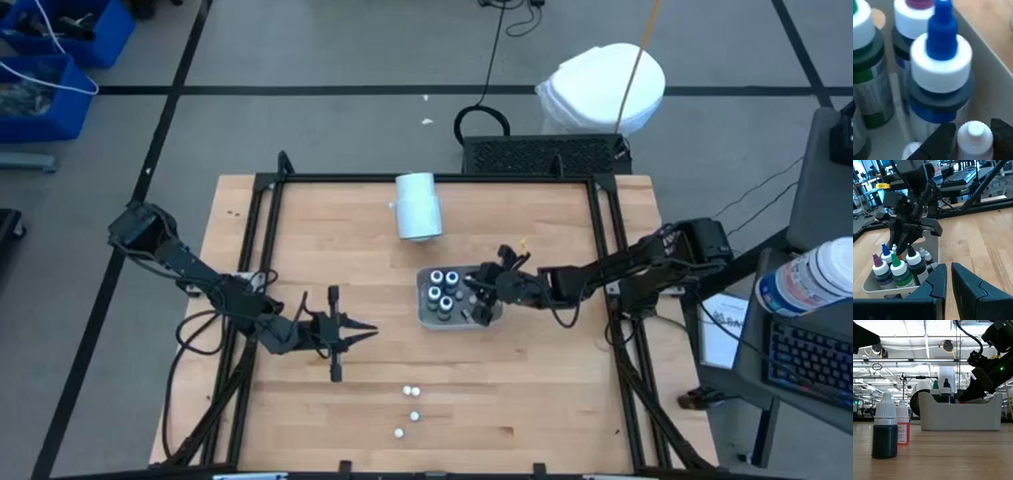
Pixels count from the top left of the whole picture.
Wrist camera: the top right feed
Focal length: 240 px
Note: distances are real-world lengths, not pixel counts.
Straight-line distance, point <945, 156> to point <870, 44>: 8cm.
Measured point to point, the small white-capped food coloring bottle at <974, 151> and point <860, 47> are 7cm apart.
Between point <952, 140> and point <870, 44>, the lens is nearest to point <952, 140>.
The camera is separated from point <929, 150> by 7cm.
The depth at point <942, 41> is 9cm.
